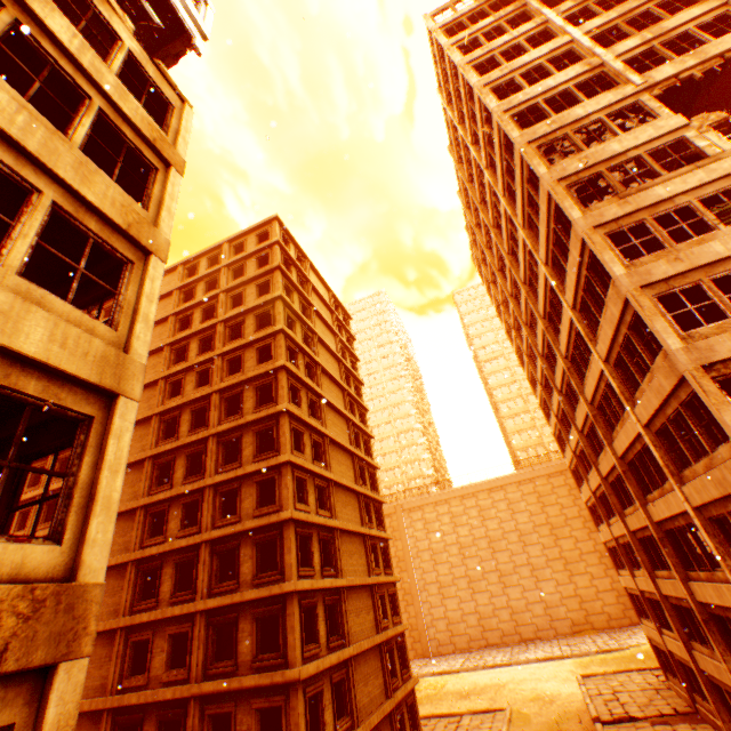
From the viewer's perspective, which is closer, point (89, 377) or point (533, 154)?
point (89, 377)

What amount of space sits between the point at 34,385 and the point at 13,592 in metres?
2.17

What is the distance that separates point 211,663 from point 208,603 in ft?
7.69

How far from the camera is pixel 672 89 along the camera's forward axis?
622 inches

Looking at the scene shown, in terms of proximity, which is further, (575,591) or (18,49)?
(575,591)

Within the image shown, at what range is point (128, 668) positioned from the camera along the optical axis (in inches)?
703

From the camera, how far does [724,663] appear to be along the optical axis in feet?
45.5

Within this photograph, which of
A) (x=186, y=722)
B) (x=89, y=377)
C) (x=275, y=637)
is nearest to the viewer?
(x=89, y=377)

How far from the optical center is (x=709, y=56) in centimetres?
1467

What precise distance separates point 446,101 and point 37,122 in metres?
30.4

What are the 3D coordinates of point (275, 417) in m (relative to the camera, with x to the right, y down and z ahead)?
(-5.28, 3.06, 21.52)

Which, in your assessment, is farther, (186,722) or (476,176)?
(476,176)

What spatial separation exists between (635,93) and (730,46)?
3.50 meters

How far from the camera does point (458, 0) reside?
25.3 metres

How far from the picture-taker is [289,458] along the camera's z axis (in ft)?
63.8

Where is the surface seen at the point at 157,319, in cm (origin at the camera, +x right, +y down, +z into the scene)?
(-1731, -384, 3034)

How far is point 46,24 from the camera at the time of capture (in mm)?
6211

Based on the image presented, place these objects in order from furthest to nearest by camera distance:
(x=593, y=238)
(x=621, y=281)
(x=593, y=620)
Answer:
1. (x=593, y=620)
2. (x=593, y=238)
3. (x=621, y=281)

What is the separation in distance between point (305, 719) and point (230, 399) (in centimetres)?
1630

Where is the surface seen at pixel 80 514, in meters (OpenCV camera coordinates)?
(-3.35, 1.75, 4.30)

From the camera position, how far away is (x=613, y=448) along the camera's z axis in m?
18.2

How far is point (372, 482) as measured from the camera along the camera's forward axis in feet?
106

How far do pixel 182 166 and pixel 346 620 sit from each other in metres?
21.8
